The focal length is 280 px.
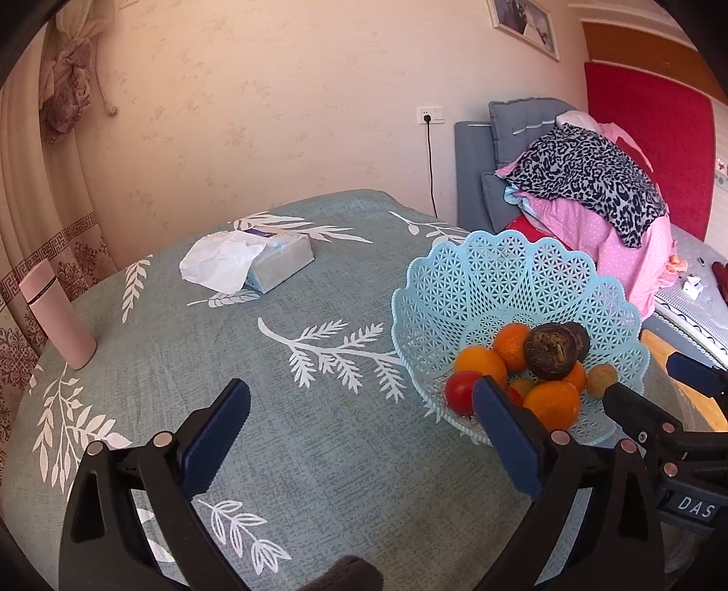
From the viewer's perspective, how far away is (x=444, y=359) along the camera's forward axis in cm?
21.6

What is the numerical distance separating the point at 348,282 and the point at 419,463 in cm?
21.7

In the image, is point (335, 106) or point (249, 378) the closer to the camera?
point (249, 378)

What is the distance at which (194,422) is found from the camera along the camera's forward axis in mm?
73

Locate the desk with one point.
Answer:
[282, 437]

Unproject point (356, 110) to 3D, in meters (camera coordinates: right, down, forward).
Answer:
(-0.015, -0.801, 0.987)

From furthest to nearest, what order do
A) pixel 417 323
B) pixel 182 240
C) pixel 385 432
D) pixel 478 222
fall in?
pixel 478 222, pixel 182 240, pixel 417 323, pixel 385 432

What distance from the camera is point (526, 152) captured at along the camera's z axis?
1.15 metres

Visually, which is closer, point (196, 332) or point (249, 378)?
point (249, 378)

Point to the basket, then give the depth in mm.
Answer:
(514,273), 253 mm

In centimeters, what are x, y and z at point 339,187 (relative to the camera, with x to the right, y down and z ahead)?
(-8.9, -48.2, 112.7)

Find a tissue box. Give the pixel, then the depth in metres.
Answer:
[278, 262], 0.327 metres

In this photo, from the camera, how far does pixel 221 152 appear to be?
0.83 metres

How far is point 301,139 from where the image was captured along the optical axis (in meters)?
0.95

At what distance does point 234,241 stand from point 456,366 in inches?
11.18

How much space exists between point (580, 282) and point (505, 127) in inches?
53.59

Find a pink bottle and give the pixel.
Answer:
(57, 314)

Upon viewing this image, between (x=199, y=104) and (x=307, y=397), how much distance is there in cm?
105.5

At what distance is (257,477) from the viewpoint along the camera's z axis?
6.18 inches

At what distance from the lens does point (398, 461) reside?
6.36 inches

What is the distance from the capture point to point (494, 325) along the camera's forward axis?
236 millimetres
